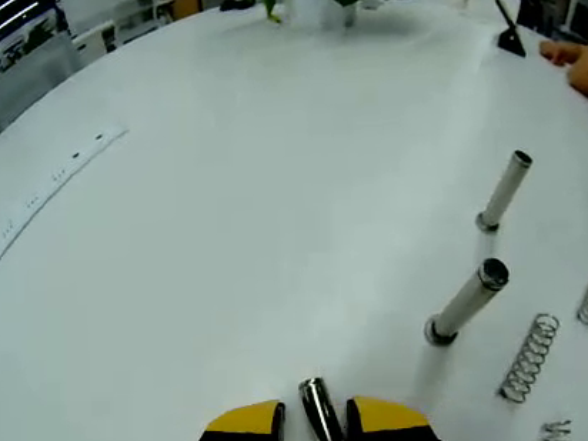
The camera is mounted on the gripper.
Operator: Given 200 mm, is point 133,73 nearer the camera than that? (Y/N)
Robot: N.
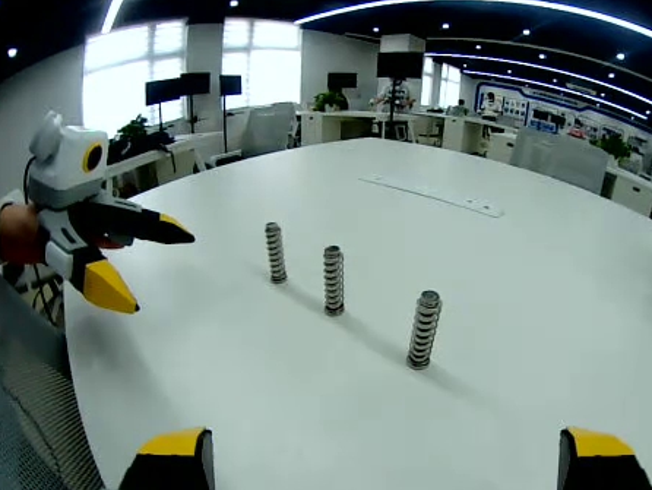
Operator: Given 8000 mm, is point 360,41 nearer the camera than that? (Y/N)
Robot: Y.
